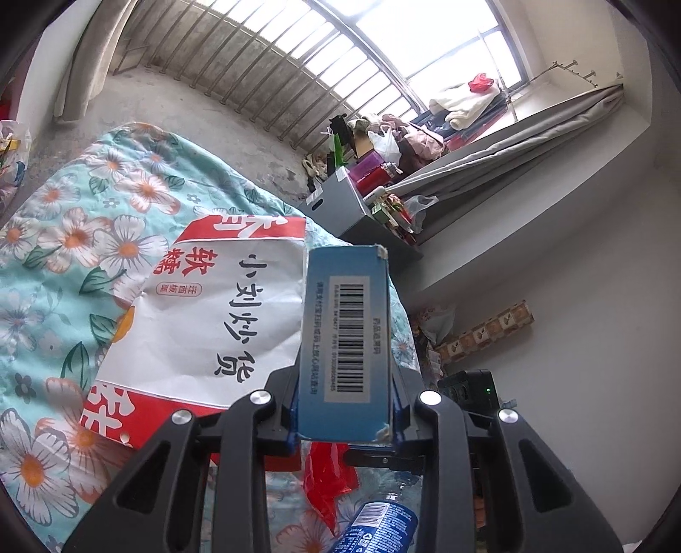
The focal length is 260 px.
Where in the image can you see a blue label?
(375,528)

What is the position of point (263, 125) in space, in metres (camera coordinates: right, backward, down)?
(-0.610, -1.729, -1.282)

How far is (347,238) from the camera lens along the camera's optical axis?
42.32 inches

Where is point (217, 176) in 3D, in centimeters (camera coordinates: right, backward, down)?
(-16.2, -29.5, -14.5)

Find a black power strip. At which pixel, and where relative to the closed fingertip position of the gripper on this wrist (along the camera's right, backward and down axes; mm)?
[473,383], offset (116, -66, 49)

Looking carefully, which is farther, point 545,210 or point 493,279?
point 493,279

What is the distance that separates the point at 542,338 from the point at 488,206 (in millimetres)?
949

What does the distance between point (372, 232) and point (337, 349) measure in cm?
103.3

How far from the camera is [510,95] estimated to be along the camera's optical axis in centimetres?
137.8

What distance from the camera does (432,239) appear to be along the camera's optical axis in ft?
4.900

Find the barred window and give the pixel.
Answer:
(297, 68)

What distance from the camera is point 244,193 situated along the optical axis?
323 mm

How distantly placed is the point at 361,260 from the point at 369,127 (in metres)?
1.595

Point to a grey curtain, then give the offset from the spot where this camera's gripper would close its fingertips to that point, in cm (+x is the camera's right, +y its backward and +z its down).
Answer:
[510, 144], offset (90.8, -89.4, -79.5)

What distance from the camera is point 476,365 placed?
5.316 ft

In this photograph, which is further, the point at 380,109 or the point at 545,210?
the point at 380,109

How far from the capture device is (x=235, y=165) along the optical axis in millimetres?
1209

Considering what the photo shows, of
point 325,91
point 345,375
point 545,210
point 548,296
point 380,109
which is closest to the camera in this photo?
point 345,375

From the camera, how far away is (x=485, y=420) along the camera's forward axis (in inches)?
2.60

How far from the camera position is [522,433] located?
5.2cm
